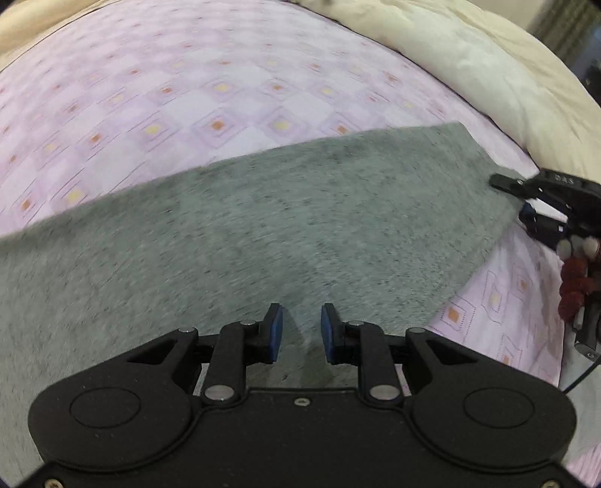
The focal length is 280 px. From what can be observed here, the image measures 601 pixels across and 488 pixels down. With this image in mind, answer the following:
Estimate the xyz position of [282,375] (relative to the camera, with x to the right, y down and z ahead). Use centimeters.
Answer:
(-1.1, 7.0, 13.9)

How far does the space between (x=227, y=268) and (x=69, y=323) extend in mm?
113

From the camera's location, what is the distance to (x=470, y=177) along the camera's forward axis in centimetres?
25.7

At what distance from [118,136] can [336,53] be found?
306 mm

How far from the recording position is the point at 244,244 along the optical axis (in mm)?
173

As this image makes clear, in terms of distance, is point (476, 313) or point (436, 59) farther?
point (436, 59)

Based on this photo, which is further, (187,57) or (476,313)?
(187,57)

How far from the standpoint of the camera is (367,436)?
0.04 metres

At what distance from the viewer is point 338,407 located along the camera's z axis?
5.5 centimetres

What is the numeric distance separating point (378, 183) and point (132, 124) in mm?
222

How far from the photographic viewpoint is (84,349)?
120 mm

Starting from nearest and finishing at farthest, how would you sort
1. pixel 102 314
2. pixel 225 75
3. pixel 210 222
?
pixel 102 314
pixel 210 222
pixel 225 75

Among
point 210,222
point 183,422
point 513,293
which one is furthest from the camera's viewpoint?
point 513,293

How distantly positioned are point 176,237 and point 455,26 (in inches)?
24.34

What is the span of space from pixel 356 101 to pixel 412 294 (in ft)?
0.70

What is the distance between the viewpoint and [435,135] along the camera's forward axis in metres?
0.28

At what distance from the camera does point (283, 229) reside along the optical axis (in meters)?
0.18

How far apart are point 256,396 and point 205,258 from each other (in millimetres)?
119

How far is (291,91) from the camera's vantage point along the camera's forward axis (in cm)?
25.8

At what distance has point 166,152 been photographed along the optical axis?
0.19 meters

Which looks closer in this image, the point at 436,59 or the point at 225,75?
the point at 225,75

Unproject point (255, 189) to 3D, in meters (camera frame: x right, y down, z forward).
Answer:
(-0.034, -0.039, 0.193)

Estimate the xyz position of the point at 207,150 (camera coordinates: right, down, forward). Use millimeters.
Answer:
(-75, -73, 200)
